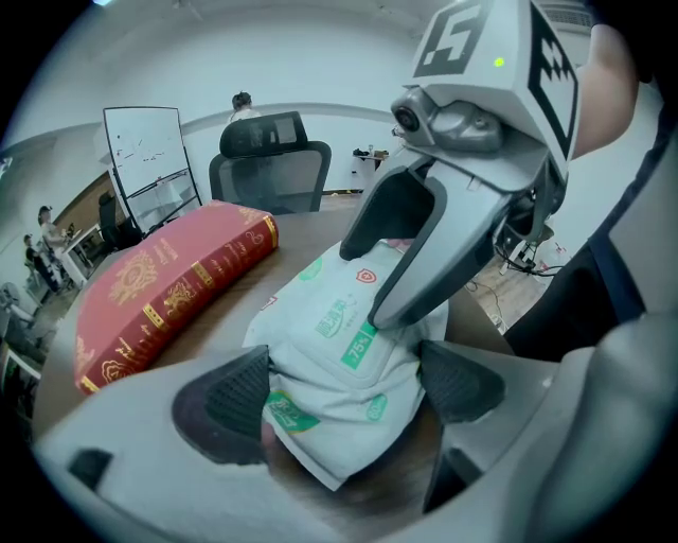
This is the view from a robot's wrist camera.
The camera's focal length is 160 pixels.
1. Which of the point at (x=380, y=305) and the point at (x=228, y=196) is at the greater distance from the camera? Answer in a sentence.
When the point at (x=380, y=305) and the point at (x=228, y=196) are compared by camera distance, the farther is the point at (x=228, y=196).
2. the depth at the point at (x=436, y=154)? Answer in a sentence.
Looking through the camera, the point at (x=436, y=154) is about 0.093 meters away.
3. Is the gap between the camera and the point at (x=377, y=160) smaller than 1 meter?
No
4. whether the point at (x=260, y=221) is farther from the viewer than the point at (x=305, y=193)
No
